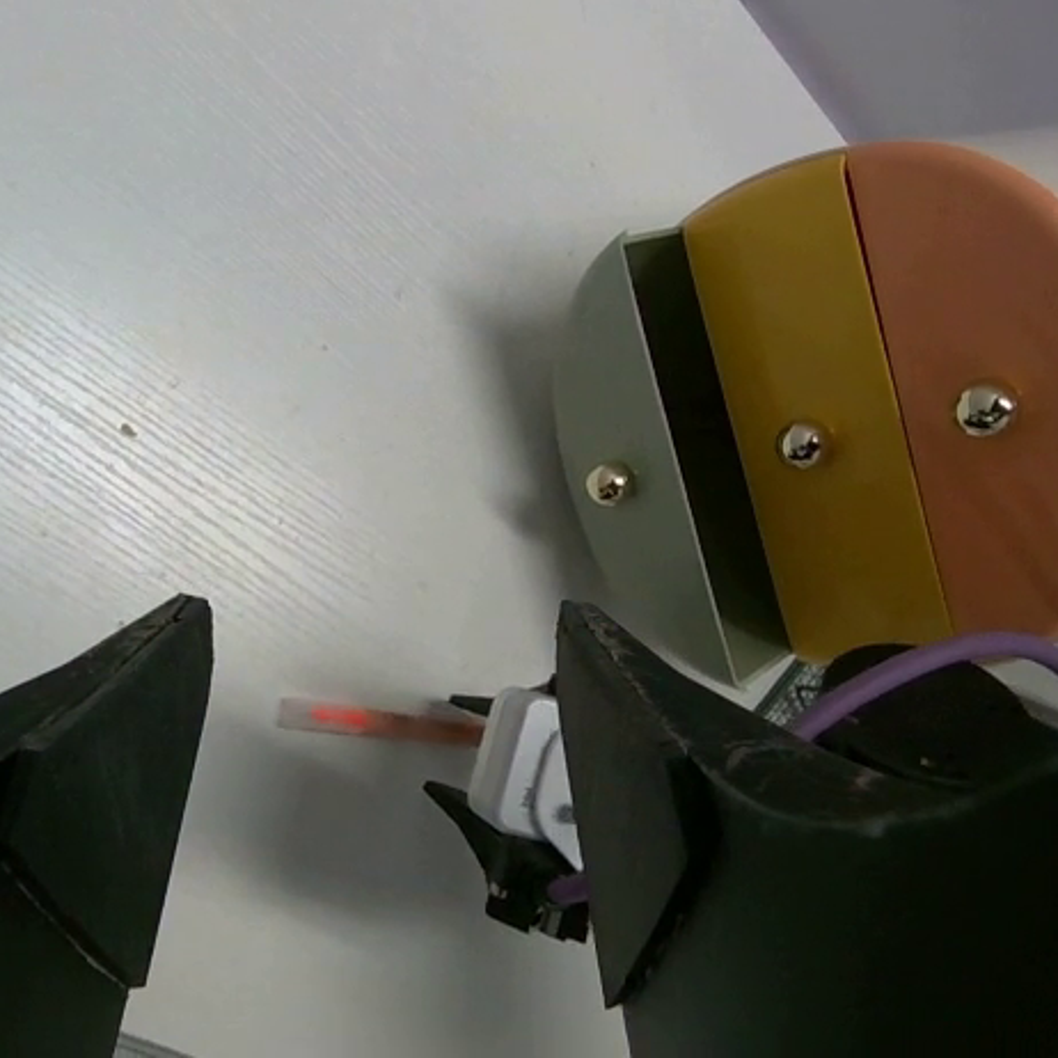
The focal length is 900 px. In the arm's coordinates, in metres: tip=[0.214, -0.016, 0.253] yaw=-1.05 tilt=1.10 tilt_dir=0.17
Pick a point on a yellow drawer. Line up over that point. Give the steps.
Yellow drawer: pixel (775, 246)
Where the gripper would land: (58, 615)
Gap right in the image: about 0.252 m
Gap up in the image: about 0.156 m
Image right, in the arm's axes = (cos(yaw), sin(yaw)) = (cos(-1.05), sin(-1.05)) = (0.498, -0.867)
Image up, in the arm's axes = (-sin(yaw), cos(yaw)) = (0.867, 0.498)
Move = gap right * image right + gap up * image up = 0.252 * (0.498, -0.867) + 0.156 * (0.867, 0.498) = (0.261, -0.141) m
Target = tip + move = (0.214, -0.016) + (0.261, -0.141) = (0.475, -0.157) m
Distance to move = sqrt(0.261^2 + (-0.141)^2) = 0.297 m
Lined up to begin with (within 0.02 m)? 0.297 >= 0.02, so no
